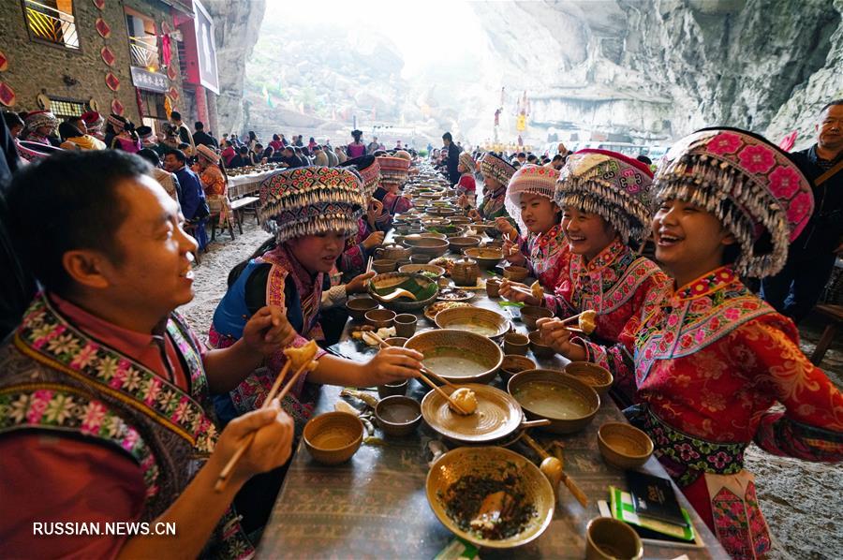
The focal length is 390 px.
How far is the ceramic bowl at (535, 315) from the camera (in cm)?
290.0
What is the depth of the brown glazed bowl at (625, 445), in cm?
166.8
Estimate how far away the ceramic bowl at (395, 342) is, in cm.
240.0
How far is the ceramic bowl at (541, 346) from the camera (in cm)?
244.3
